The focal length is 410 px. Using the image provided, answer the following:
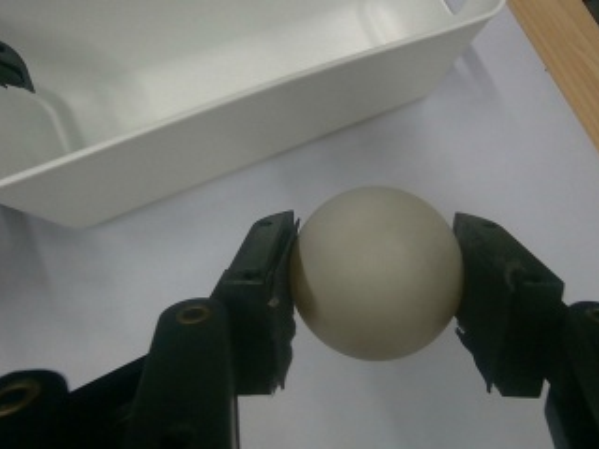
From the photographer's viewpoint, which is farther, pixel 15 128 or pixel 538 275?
pixel 15 128

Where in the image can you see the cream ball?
(377, 272)

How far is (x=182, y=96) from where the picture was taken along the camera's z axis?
0.919 feet

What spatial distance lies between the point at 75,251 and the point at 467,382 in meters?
0.256

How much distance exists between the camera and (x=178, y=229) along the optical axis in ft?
0.855

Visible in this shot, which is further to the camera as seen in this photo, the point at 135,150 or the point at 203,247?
the point at 203,247

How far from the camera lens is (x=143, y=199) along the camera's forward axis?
0.242 meters

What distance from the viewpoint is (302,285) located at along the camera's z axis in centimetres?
8.9

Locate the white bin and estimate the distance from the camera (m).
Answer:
[218, 120], 0.190 m

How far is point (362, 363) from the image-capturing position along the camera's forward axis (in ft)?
0.823

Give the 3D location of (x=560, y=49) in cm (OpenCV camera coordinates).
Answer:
(22.4, -15.1, 33.0)

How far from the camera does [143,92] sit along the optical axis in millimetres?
278

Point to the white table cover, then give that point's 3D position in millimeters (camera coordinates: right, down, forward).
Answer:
(517, 159), at (163, -48, 290)

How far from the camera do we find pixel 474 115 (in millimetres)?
295

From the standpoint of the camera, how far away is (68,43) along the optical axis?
23.5 centimetres

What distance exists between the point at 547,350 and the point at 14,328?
0.892ft

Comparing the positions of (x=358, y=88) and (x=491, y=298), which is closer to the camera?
(x=491, y=298)

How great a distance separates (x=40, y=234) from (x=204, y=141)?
12.9 cm

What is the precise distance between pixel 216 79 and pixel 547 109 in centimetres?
25.1

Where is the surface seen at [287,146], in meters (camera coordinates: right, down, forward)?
(-0.007, -0.050, 0.263)
